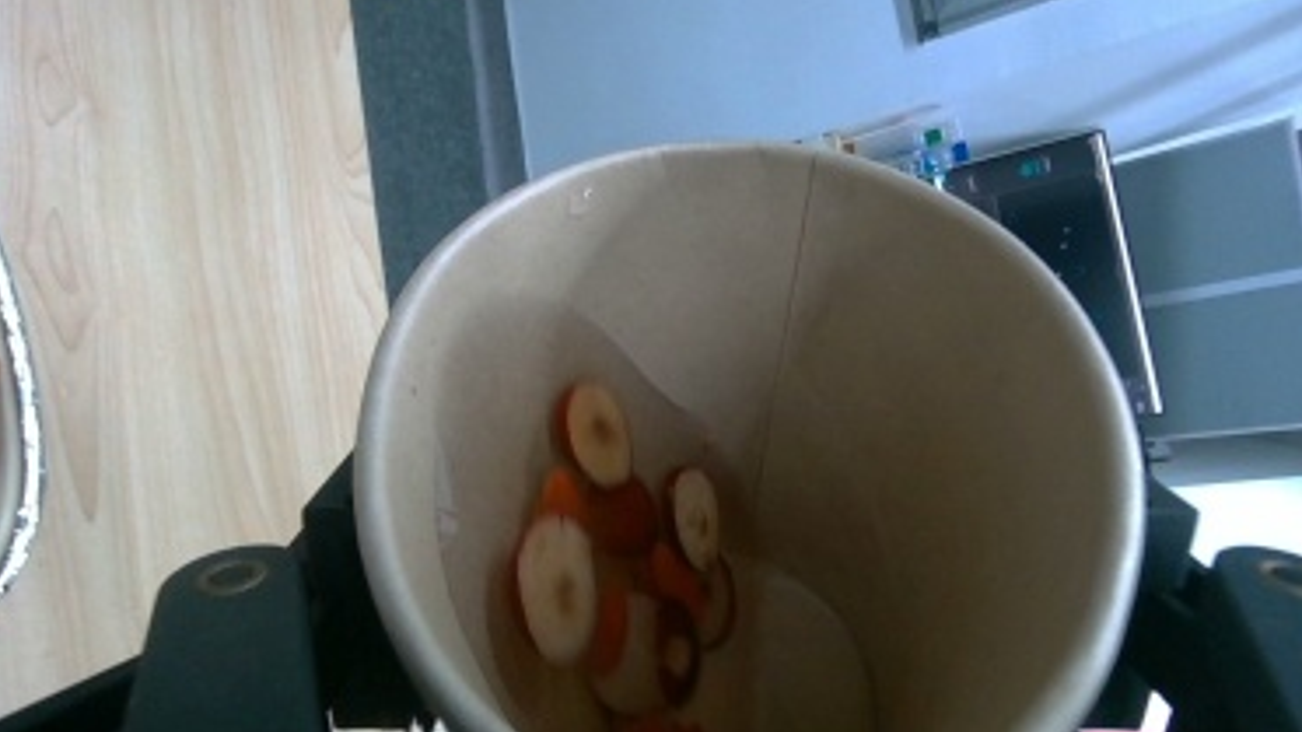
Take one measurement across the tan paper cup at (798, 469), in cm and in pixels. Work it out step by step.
Physical span ≈ 7.1 cm
Endpoints: (358, 466), (1139, 473)
Span in the image = √((1139 − 358)² + (473 − 466)²) = 781 px
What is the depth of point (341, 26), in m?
0.496
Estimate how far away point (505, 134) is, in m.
1.679
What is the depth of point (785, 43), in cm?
140.5
